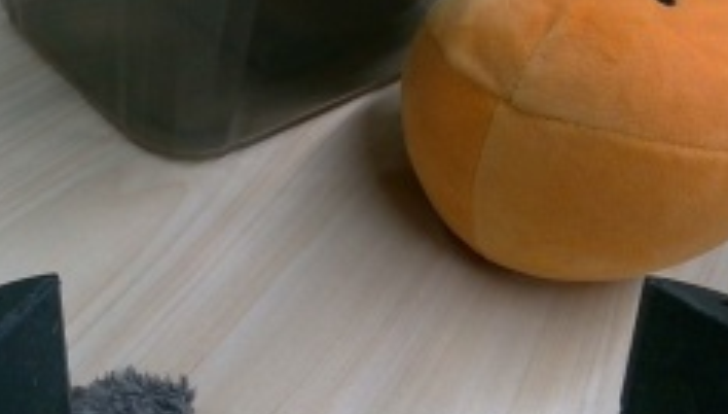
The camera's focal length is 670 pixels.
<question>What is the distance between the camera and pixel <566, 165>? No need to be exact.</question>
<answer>Roughly 187mm.</answer>
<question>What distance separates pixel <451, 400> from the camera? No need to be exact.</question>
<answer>Looks like 201mm.</answer>
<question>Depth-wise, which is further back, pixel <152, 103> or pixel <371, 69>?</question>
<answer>Pixel <371, 69>.</answer>
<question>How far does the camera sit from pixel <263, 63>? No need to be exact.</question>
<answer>Pixel <263, 63> sits about 222mm away.</answer>
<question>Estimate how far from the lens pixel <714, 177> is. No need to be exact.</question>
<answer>185mm from the camera.</answer>
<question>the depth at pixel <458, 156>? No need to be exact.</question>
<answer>Looks like 202mm.</answer>
